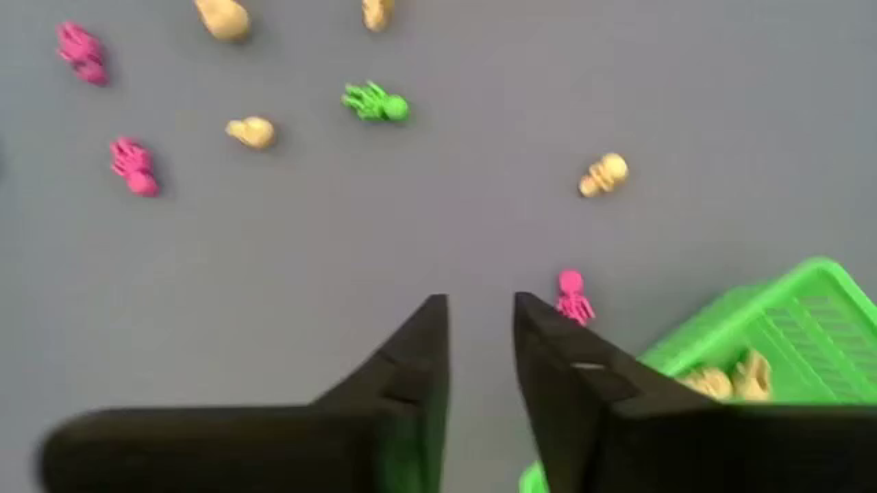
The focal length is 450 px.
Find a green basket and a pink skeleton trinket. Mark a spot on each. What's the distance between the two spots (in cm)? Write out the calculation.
Green basket: pixel (802, 317), depth ≈ 19.3 cm
Pink skeleton trinket: pixel (132, 159), depth ≈ 24.7 cm
Difference in the image plane ≈ 33.7 cm
Depth difference = 24.7 − 19.3 = 5.4 cm
Total distance = √(difference in the image plane² + depth difference²) = √(33.7² + 5.4²) = 34.1 cm
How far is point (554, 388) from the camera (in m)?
0.078
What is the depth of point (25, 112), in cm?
26.5
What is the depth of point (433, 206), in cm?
24.0
